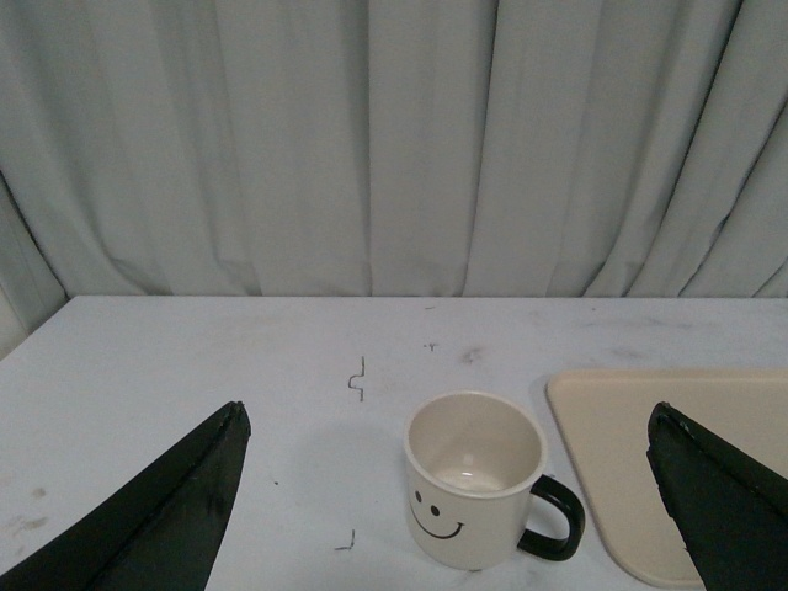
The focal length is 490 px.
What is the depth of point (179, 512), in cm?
7.4
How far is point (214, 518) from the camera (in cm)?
8.6
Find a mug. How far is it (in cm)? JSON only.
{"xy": [473, 500], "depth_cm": 28.8}
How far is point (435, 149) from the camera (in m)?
0.513
